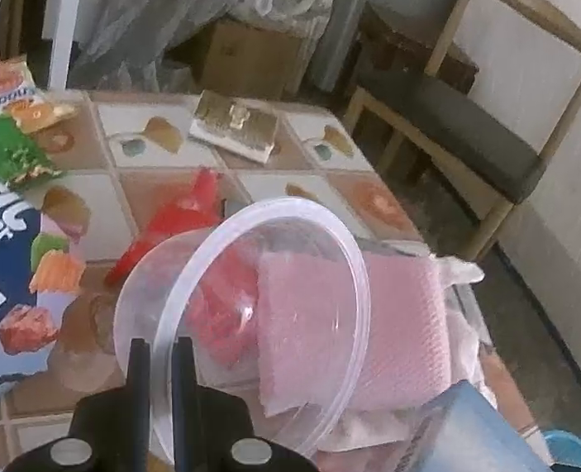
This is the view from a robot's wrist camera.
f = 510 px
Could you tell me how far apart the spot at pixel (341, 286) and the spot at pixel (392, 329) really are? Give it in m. approx 0.104m
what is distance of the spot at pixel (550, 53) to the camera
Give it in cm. Maybe 137.4cm.
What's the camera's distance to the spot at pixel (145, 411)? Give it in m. About 0.091m from the camera.
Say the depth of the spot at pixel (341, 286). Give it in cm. Approximately 16.9cm.
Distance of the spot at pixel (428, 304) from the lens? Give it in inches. About 10.8in.
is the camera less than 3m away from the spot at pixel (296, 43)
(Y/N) Y
